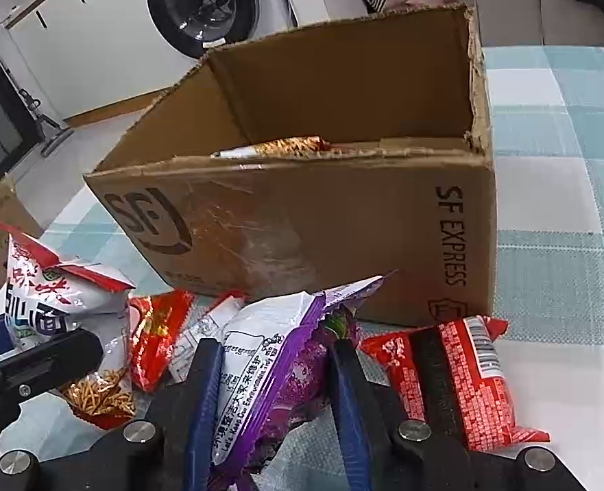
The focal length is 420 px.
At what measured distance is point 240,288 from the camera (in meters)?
0.252

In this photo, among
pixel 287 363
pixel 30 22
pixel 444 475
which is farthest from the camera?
pixel 30 22

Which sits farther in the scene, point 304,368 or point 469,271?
point 469,271

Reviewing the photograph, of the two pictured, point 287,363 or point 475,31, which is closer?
point 287,363

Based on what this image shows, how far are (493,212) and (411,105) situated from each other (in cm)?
18.4

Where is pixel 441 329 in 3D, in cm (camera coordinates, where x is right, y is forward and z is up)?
(6.4, 18.2, -3.8)

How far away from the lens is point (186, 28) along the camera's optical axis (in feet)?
5.842

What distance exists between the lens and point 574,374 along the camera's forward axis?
166 millimetres

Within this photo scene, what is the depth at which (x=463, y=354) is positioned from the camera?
16.7 cm

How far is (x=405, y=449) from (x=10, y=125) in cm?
337.2

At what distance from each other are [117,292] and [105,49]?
8.384 ft

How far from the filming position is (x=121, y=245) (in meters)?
0.364

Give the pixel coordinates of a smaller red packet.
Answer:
[155, 337]

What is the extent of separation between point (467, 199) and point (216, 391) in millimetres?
107

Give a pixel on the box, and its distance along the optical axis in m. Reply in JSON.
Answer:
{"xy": [323, 227], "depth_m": 0.184}

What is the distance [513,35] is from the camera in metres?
1.122

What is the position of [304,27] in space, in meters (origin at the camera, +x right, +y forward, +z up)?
(0.004, 0.282, 0.161)

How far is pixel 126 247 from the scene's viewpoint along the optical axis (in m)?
0.360

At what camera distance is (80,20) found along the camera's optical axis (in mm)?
2001
